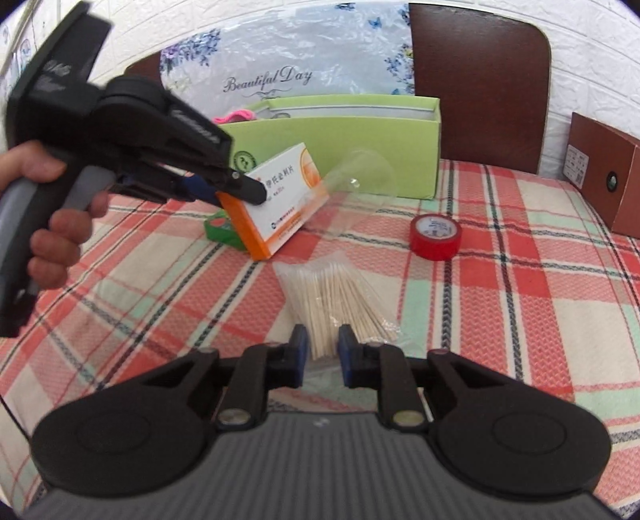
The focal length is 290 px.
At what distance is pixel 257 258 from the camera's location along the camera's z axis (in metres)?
0.235

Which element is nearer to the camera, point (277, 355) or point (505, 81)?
point (277, 355)

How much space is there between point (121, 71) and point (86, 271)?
22.98 inches

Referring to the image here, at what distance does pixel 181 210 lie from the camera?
0.339 m

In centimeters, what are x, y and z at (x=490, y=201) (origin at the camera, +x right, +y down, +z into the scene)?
(18.8, -6.4, 28.7)

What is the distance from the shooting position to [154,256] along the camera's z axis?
268mm

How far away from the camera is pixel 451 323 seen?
0.585ft

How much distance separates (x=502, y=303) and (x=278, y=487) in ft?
0.659

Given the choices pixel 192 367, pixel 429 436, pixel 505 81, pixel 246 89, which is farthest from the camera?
pixel 246 89

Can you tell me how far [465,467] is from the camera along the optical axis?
3.8 cm

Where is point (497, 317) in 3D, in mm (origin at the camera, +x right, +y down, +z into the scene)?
(121, 40, 175)

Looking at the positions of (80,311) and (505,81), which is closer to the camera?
(80,311)

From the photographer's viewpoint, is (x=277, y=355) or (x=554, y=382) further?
(x=554, y=382)

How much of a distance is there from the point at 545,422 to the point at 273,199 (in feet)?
0.735

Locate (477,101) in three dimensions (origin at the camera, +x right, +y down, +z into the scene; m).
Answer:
(0.222, -0.224, 0.336)

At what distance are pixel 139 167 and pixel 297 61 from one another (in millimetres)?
359

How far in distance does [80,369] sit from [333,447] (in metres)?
0.219

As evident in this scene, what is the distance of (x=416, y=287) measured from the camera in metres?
0.207

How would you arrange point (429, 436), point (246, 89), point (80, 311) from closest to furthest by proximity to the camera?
point (429, 436) < point (80, 311) < point (246, 89)

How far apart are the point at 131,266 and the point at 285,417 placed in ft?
0.905

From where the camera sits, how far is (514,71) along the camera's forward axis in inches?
11.25

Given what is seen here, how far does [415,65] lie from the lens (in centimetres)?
33.9

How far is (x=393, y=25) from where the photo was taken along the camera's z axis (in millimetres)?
310
